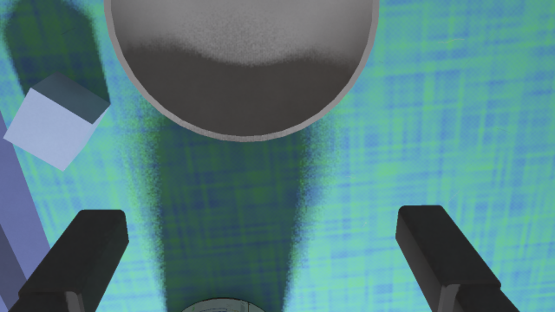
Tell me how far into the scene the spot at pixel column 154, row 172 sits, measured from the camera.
around 10.0 inches

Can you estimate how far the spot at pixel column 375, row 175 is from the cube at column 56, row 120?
around 6.7 inches

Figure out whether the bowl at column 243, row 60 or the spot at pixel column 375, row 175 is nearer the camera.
the bowl at column 243, row 60

